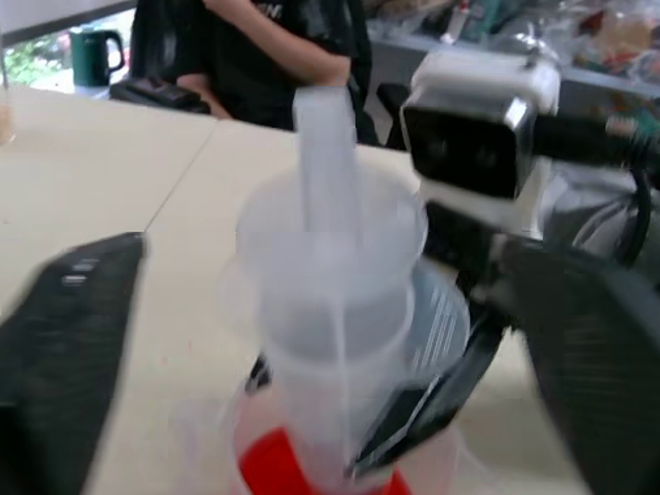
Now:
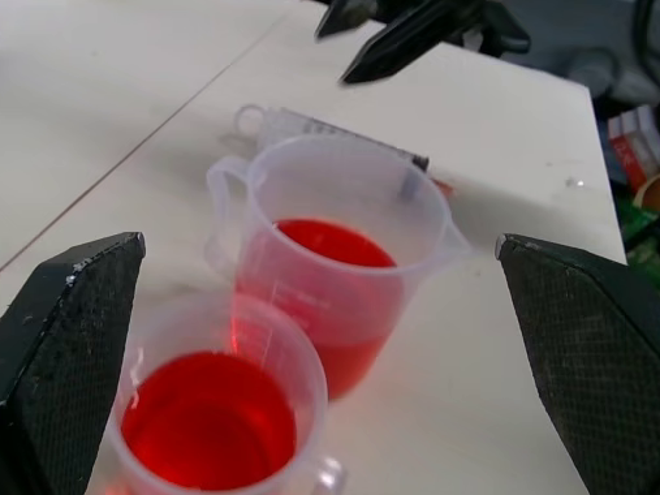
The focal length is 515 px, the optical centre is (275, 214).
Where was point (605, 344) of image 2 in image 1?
on the gripper
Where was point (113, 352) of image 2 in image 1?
on the gripper
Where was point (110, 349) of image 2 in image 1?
on the gripper
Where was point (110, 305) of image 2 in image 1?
on the gripper
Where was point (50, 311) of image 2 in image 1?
on the gripper
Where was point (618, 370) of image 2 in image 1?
on the gripper
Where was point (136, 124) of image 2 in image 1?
hidden
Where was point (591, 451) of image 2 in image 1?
on the gripper
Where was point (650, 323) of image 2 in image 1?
on the gripper
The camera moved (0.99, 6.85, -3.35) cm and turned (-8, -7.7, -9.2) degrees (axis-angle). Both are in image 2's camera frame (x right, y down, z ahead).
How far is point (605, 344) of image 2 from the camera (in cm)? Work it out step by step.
In image 1: it moves with the camera, so can't triangulate
Depth ≈ 6.9 cm
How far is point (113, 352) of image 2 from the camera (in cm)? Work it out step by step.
In image 1: it moves with the camera, so can't triangulate
Depth ≈ 8.4 cm
